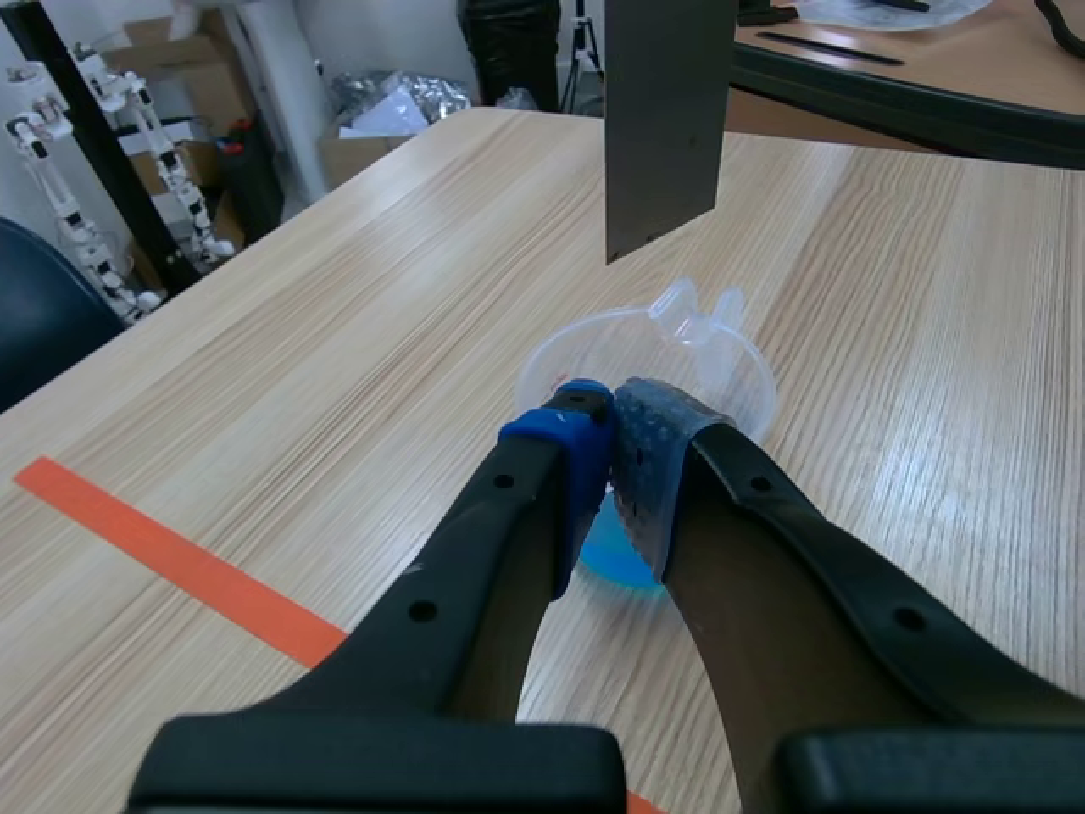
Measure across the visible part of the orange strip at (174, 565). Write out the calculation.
Actual span ≈ 2.0 cm
Opposite edges: (166, 579), (189, 541)
Span in pixels = √((189 - 166)² + (579 - 541)²) = 44 px
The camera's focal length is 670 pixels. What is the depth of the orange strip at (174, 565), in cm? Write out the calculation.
Distance = focal length × actual span / span in pixels = 670 × 2.0 / 44 = 30.5 cm
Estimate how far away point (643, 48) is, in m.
0.182
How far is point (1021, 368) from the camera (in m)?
0.350
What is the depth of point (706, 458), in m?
0.086
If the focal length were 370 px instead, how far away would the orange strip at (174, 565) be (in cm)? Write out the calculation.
Distance = focal length × actual span / span in pixels = 370 × 2.0 / 44 = 16.8 cm
